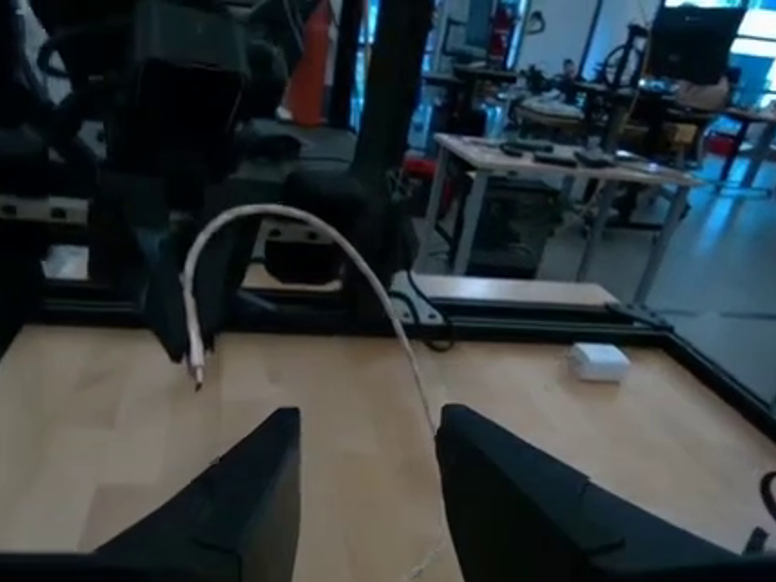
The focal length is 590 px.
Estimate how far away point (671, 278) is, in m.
3.610
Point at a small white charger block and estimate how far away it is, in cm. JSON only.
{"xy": [599, 363], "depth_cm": 60.4}
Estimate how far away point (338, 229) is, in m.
0.307
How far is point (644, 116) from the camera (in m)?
3.662
